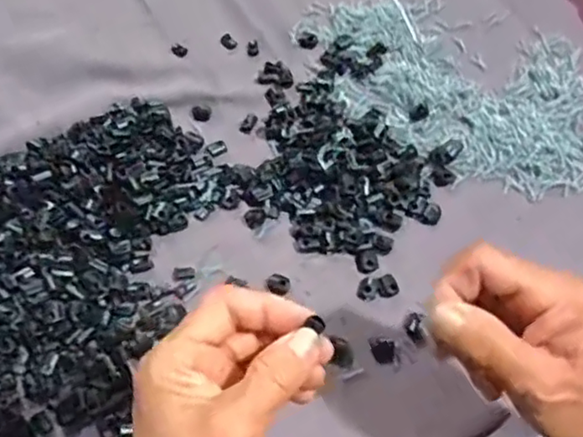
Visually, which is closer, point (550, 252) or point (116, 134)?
point (116, 134)

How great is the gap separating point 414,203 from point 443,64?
14.1 centimetres

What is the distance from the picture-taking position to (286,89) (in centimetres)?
51.0

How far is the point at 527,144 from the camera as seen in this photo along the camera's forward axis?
478 mm

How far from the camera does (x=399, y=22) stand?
0.543 m

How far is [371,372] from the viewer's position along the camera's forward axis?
403 mm

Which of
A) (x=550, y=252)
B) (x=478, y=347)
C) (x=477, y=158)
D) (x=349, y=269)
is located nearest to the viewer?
(x=478, y=347)

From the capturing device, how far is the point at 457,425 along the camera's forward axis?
1.274ft

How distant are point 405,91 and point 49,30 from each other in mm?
319

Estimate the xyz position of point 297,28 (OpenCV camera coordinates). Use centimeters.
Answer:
(0.6, -16.8, 54.9)

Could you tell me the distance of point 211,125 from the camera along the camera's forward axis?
496 mm

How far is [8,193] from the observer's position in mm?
444

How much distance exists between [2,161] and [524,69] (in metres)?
0.424

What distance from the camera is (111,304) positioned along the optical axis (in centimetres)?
41.6

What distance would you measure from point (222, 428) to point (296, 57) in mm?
369

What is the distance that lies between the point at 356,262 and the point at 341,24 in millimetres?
229

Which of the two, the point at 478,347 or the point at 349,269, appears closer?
the point at 478,347

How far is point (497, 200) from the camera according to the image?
0.471 meters

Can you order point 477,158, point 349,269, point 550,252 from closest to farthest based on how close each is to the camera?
point 349,269
point 477,158
point 550,252

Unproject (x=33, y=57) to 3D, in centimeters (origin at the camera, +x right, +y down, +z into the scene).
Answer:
(-22.2, -13.9, 53.8)

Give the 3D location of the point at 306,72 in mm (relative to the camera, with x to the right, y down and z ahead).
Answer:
(12, -122, 522)

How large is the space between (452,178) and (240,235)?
0.166 meters

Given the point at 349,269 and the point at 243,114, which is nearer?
the point at 349,269
